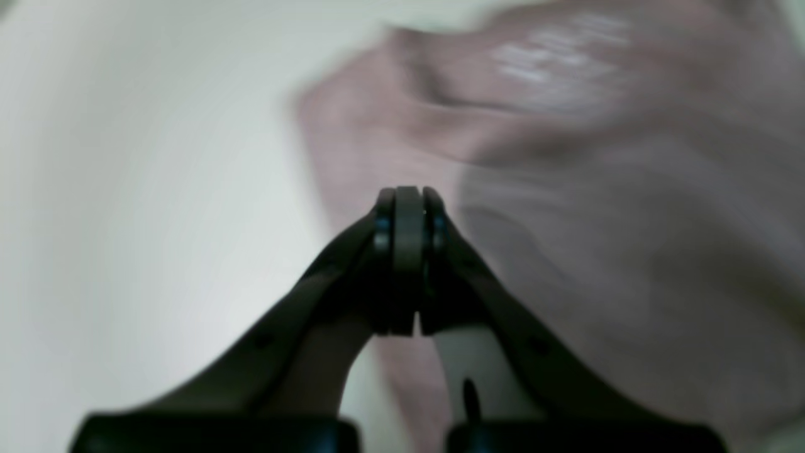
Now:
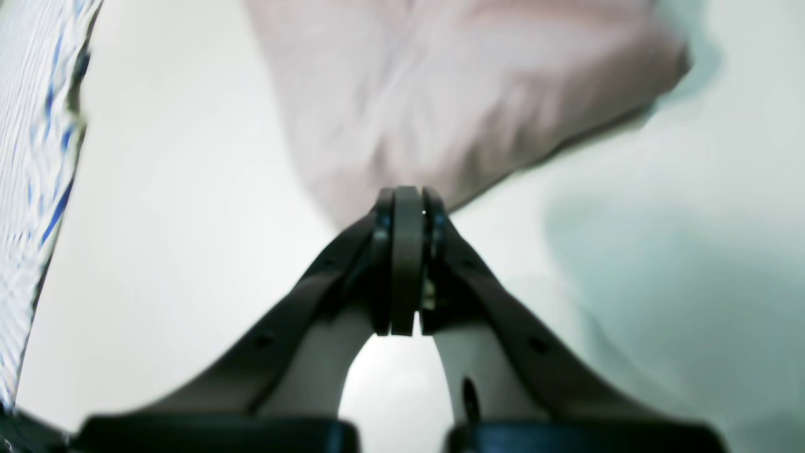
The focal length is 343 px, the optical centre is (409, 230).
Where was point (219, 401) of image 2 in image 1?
on the gripper
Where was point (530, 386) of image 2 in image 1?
on the gripper
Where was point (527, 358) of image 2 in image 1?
on the gripper
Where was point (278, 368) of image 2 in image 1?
on the gripper
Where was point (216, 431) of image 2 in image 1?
on the gripper
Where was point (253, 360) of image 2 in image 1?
on the gripper
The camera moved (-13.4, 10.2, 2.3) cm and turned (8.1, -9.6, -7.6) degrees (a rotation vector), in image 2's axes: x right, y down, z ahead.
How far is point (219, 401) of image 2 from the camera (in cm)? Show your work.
In image 1: it moves with the camera, so can't triangulate
Depth: about 5.0 cm
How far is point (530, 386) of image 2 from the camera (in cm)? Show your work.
In image 1: it moves with the camera, so can't triangulate
Depth: about 5.4 cm
